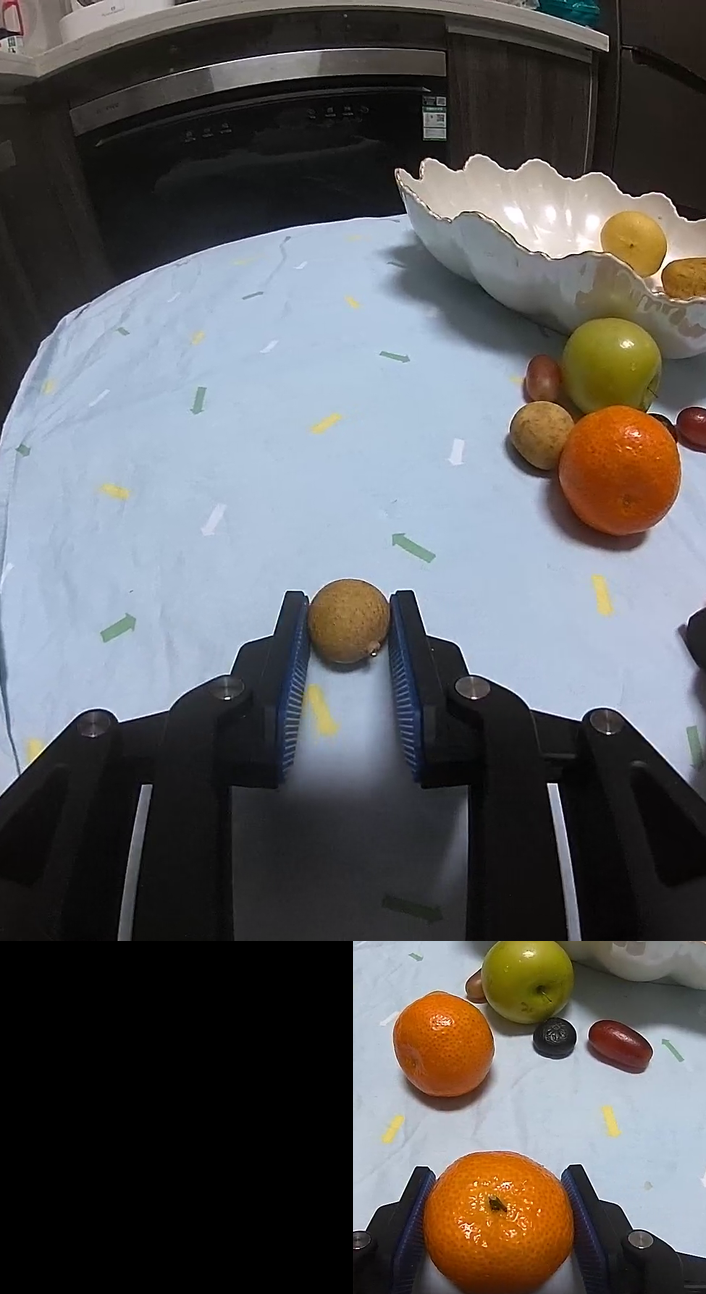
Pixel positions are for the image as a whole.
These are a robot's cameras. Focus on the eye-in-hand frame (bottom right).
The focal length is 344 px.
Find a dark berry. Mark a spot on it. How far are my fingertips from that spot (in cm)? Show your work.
Where the fingertips would meet: pixel (500, 1178), depth: about 12.9 cm
Dark berry: pixel (554, 1037), depth: about 16.5 cm
Forward = object depth - fingertip depth = 16.5 - 12.9 = 3.6 cm
Right of the fingertips: about 2.6 cm
Down from the fingertips: about -5.9 cm
Straight-line distance = sqrt(forward^2 + right^2 + down^2) = sqrt(3.6^2 + 2.6^2 + (-5.9)^2) = 7.4 cm
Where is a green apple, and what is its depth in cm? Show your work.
Position in the image: (528, 978)
Edges: (481, 967), (572, 989)
Size in pixels = sqrt((572 - 481)^2 + (989 - 967)^2) = 94 px
True size: about 4.7 cm
Distance = focal length * true size / size in pixels = 344 * 4.7 / 94 = 17.2 cm
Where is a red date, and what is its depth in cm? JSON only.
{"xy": [620, 1045], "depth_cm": 15.6}
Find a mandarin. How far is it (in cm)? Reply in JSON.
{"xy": [498, 1226], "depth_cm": 8.3}
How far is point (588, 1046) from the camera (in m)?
0.17
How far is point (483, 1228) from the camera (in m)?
0.08
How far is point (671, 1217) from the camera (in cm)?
11.1
